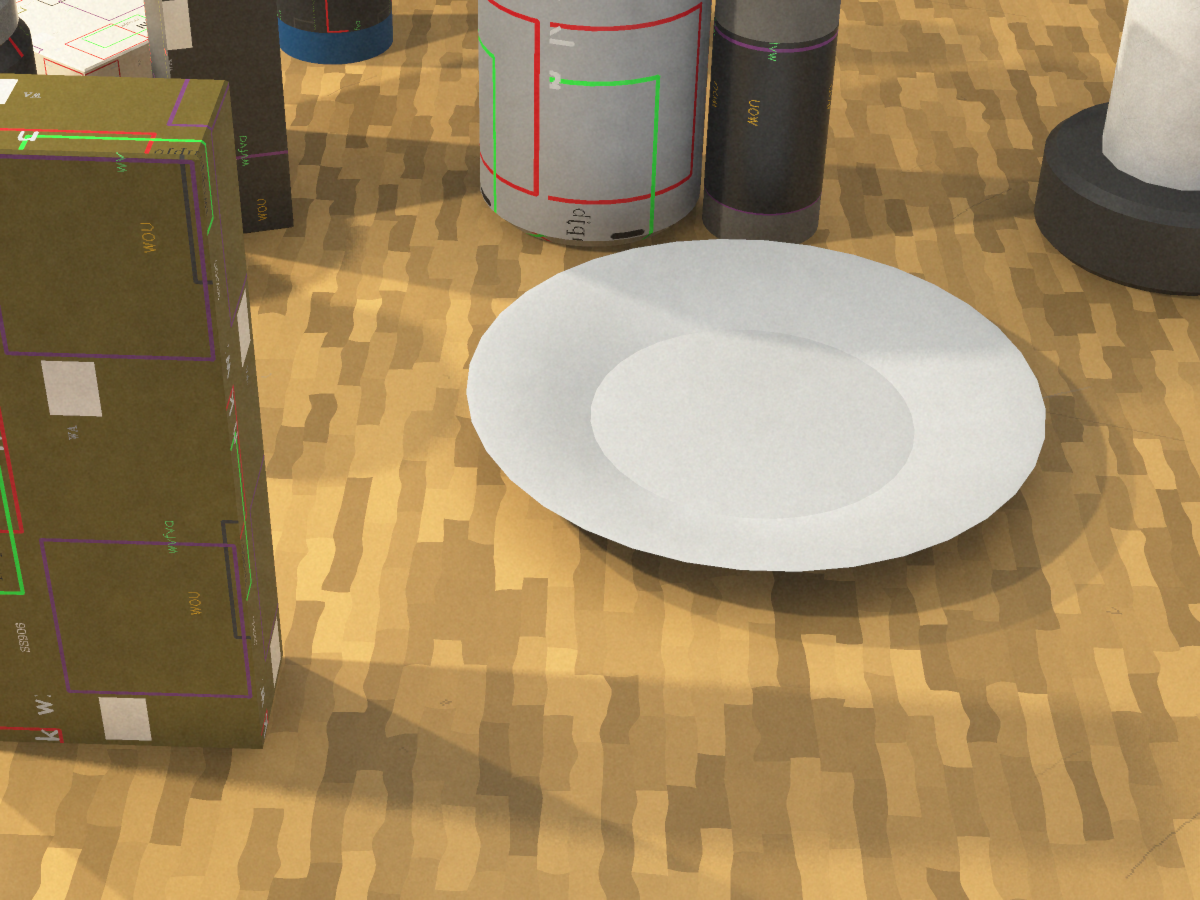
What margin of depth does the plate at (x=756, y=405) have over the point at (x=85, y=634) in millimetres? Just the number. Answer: 154
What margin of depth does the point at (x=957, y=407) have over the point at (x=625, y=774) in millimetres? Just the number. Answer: 125
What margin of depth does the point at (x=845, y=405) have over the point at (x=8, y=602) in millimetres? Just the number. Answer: 162
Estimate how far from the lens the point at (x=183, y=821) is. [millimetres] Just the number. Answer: 525
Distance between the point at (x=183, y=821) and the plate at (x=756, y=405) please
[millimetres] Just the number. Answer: 248
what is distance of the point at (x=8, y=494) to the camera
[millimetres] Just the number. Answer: 494
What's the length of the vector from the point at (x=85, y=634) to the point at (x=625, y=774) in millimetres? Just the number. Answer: 148
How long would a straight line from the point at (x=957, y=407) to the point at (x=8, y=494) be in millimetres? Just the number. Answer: 318
